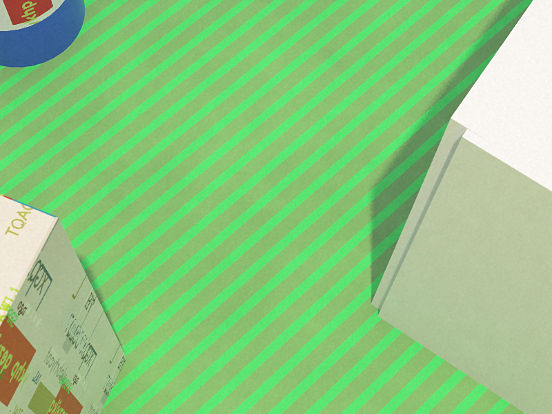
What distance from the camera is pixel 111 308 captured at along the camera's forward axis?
1.719ft

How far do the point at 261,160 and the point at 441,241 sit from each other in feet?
0.597

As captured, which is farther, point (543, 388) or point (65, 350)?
point (543, 388)

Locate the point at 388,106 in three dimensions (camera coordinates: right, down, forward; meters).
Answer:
(0.067, -0.059, 0.575)

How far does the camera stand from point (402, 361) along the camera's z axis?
20.39 inches

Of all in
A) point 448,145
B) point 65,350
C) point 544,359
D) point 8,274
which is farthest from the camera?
point 544,359

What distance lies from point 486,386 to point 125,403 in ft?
0.619

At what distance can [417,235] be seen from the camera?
40.9 centimetres

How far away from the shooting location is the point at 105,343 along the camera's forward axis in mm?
456

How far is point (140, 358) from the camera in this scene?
1.687ft

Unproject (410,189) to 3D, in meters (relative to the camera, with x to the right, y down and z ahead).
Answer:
(0.077, -0.010, 0.555)

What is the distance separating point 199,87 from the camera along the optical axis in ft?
1.889

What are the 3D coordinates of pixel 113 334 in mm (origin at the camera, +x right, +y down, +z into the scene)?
(-77, 61, 465)

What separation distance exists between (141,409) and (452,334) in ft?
0.536

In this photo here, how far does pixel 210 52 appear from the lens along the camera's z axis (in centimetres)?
58.5

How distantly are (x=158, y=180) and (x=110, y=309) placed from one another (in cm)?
7.9

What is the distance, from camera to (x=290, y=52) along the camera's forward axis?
1.925 feet

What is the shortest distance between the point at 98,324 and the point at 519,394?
0.214 metres

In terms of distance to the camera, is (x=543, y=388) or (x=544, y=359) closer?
(x=544, y=359)

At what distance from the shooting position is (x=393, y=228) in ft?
1.792

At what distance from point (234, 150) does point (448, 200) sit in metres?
0.216

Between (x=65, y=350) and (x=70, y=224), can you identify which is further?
(x=70, y=224)

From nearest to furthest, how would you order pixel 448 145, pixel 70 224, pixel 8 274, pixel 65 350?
pixel 8 274 < pixel 448 145 < pixel 65 350 < pixel 70 224
